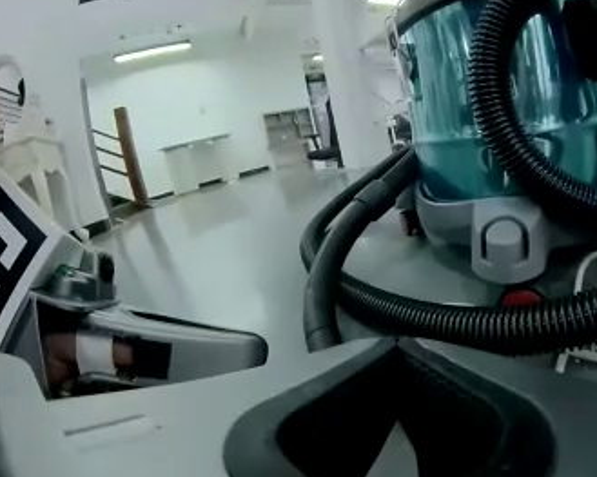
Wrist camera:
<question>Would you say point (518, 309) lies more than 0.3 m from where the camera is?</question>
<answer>nope</answer>
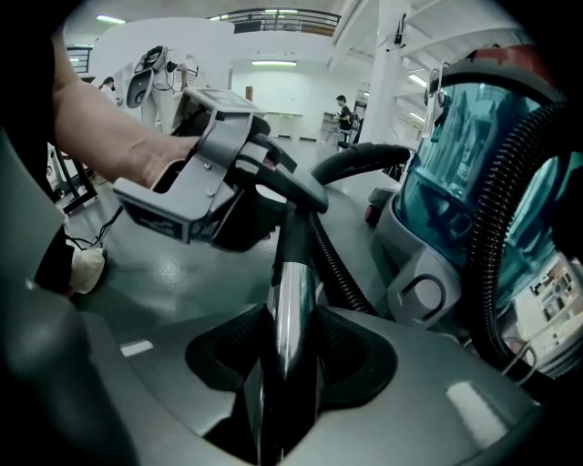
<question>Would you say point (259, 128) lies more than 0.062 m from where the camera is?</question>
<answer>yep</answer>
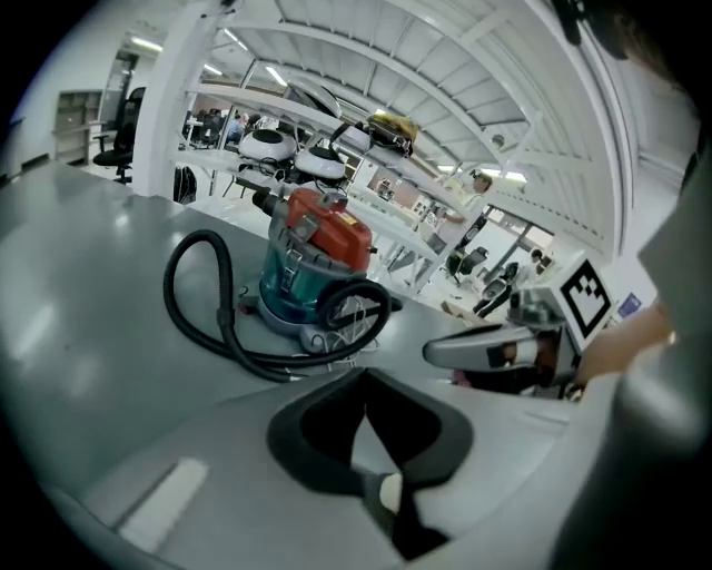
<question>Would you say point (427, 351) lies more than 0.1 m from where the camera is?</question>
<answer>yep</answer>
